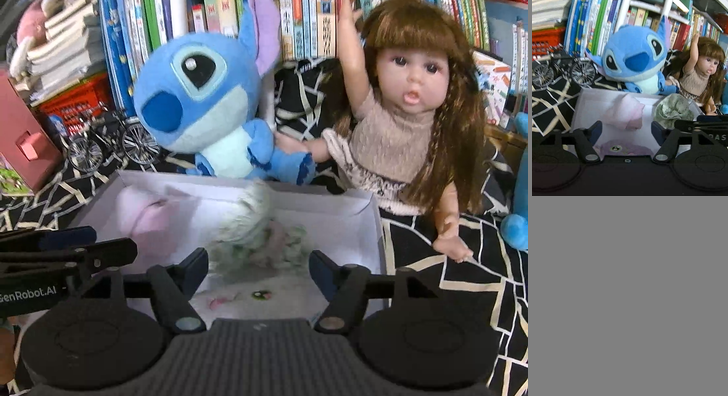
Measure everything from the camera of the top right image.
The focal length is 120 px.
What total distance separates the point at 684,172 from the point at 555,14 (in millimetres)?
335

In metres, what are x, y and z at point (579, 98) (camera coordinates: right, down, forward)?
(-0.098, 0.001, 0.217)

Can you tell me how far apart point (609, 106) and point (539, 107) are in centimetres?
16.0

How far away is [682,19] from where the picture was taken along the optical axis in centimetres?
29.1

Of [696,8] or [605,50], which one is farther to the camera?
[696,8]

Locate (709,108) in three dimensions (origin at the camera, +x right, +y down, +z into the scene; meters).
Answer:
(0.266, 0.037, 0.334)

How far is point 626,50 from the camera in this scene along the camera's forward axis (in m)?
0.209

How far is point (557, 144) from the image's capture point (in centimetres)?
6.6

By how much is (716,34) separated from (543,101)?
67.4cm

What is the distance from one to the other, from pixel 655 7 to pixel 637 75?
0.218m

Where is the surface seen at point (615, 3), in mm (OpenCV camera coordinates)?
(-38, -253, 246)

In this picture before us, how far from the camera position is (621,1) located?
23.7 centimetres

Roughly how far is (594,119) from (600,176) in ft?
0.611

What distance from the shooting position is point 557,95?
24.4 centimetres

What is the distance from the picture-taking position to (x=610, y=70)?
0.251 meters

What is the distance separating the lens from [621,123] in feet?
0.712

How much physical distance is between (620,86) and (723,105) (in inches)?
16.39

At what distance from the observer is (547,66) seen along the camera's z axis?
232 millimetres

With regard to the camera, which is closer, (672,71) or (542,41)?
(542,41)

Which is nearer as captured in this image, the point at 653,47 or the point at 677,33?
the point at 653,47

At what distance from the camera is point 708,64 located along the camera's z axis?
27.0 cm
